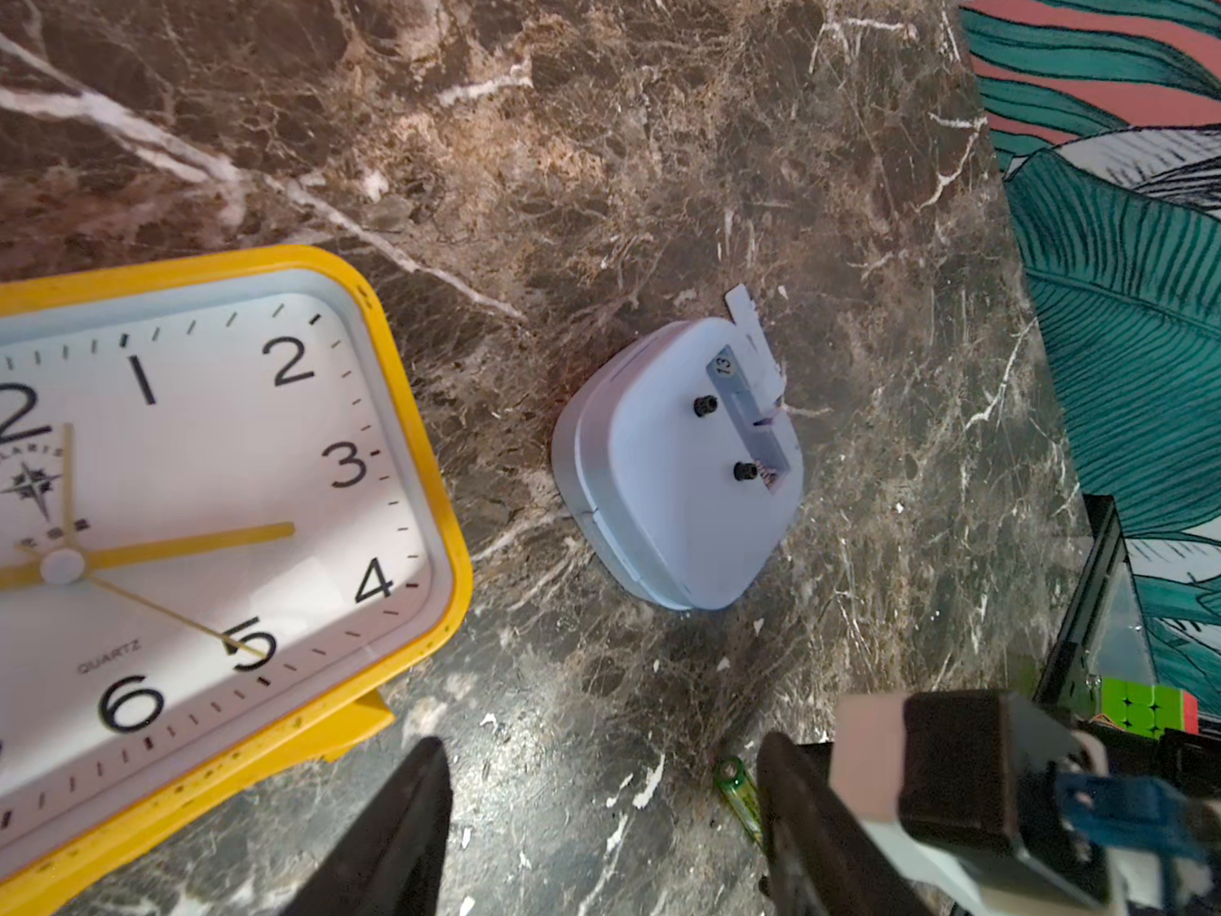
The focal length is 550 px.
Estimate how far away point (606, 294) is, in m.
0.229
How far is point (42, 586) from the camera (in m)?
0.108
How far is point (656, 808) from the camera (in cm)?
22.5
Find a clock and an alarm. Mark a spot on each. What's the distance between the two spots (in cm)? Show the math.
Clock: at (84, 528), depth ≈ 11.1 cm
Alarm: at (678, 469), depth ≈ 19.3 cm
Difference in the image plane ≈ 13.3 cm
Depth difference = 19.3 − 11.1 = 8.2 cm
Straight-line distance = √(difference in the image plane² + depth difference²) = √(13.3² + 8.2²) = 15.6 cm
